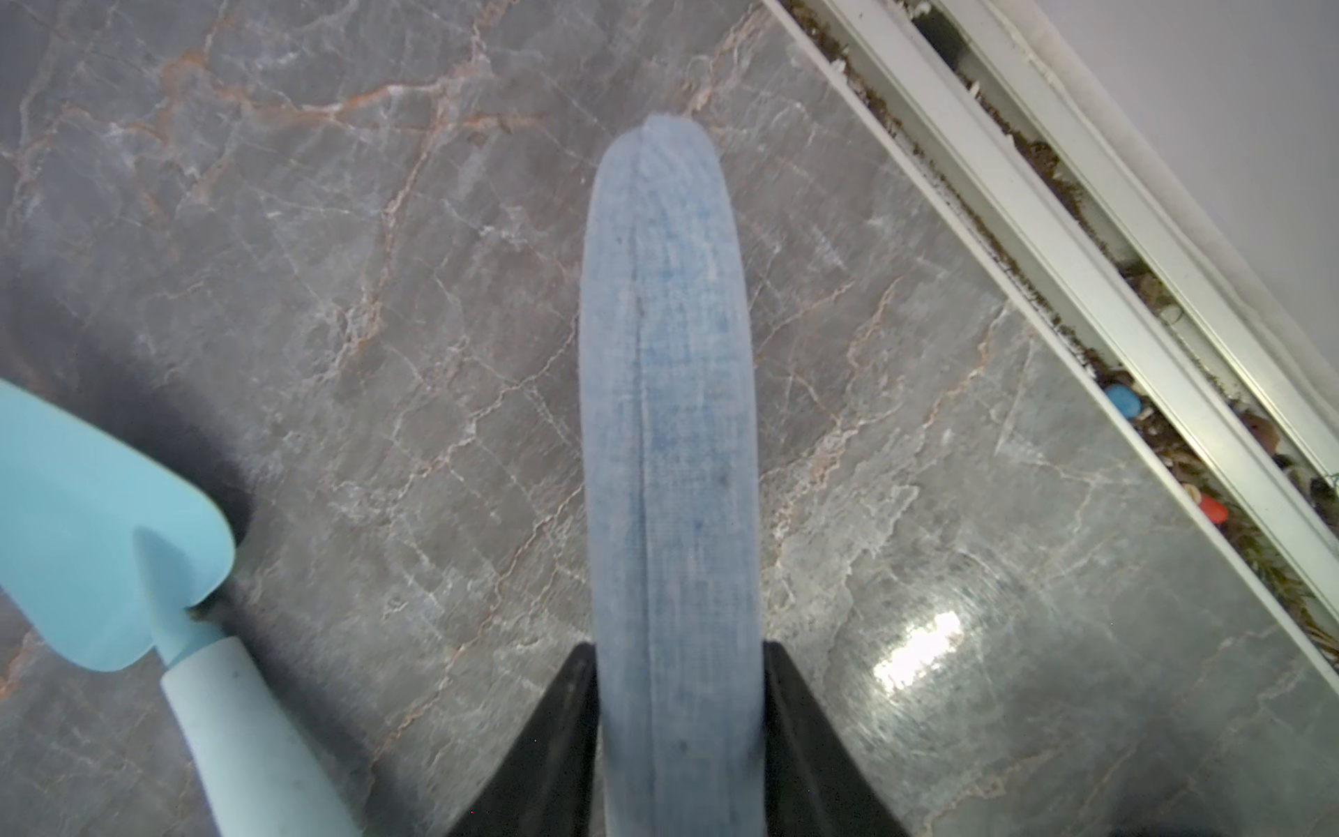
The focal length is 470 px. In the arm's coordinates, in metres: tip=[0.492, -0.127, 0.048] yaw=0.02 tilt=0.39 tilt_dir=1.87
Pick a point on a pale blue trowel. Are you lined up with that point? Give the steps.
Pale blue trowel: pixel (114, 536)
Where the gripper would land: (688, 591)
Error right in the picture ≈ -0.161 m
Error up in the picture ≈ 0.012 m
Picture right, in the arm's axes = (cos(yaw), sin(yaw)) = (cos(0.02), sin(0.02)) = (1.000, 0.020)
Picture up, in the arm's axes = (-sin(yaw), cos(yaw)) = (-0.020, 1.000)
Move = error right · picture right + error up · picture up = -0.161 · (1.000, 0.020) + 0.012 · (-0.020, 1.000) = (-0.161, 0.009) m
New position = tip + move = (0.492, -0.127) + (-0.161, 0.009) = (0.331, -0.118) m
Distance to move = √((-0.161)² + 0.009²) = 0.161 m
Lined up (within 0.02 m)? 0.161 ≥ 0.02, so no
